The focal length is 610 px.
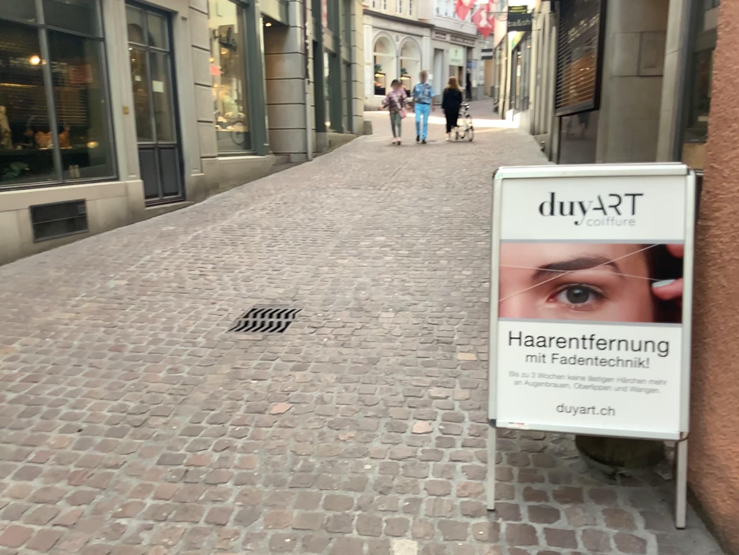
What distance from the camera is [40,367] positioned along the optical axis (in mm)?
3369

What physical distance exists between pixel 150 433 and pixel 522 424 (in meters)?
1.62

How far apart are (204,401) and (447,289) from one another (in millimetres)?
2106

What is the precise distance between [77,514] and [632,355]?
79.4 inches

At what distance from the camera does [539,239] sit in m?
2.07

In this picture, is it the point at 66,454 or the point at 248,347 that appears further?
the point at 248,347

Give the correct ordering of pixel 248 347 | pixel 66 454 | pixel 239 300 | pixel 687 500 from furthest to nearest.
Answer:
pixel 239 300
pixel 248 347
pixel 66 454
pixel 687 500

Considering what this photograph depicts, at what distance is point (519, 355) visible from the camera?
2080 mm

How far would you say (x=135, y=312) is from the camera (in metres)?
4.23

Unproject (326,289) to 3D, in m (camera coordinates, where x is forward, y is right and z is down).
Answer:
(4.61, -0.28, 0.08)

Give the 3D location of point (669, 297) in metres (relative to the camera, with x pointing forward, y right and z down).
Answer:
(1.98, 0.99, 0.06)

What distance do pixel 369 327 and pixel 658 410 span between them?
2.06m

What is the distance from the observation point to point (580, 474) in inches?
89.3

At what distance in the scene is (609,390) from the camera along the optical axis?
6.64 ft

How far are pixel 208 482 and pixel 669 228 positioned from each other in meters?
1.89

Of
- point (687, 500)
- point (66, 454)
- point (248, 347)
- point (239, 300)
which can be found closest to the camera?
point (687, 500)

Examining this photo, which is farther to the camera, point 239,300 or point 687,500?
point 239,300

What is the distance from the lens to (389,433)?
8.59 feet

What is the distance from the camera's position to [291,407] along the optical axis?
9.45 feet

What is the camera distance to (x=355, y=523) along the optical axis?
2.08 m

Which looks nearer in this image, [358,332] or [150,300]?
[358,332]

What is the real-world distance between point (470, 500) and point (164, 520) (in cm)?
108

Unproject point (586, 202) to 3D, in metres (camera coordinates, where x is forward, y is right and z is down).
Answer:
(2.04, 0.74, -0.25)
